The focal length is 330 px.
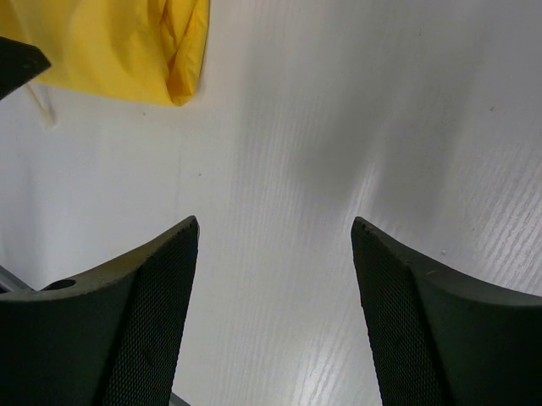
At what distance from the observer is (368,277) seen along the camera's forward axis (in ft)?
0.405

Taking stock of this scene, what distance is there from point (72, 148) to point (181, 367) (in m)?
0.249

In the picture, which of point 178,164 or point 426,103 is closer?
point 426,103

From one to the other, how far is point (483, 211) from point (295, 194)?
11.5cm

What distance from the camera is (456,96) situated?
0.180 m

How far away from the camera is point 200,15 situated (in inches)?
8.85

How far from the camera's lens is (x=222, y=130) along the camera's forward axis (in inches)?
9.99

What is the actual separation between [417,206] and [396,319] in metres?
0.120

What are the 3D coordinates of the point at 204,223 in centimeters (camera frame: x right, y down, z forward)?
(-5.6, 1.5, 27.5)

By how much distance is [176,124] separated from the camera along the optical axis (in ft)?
0.898

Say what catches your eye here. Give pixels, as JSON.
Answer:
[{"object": "yellow shorts", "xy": [110, 41]}]

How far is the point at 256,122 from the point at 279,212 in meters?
0.068

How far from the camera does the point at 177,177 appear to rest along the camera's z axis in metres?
0.281

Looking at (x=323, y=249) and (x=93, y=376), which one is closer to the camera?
(x=93, y=376)

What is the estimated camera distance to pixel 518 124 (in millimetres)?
170

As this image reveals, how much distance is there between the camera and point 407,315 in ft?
0.285

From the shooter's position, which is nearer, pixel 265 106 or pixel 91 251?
pixel 265 106

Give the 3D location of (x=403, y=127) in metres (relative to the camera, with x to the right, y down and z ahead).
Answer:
(0.079, -0.047, 0.195)
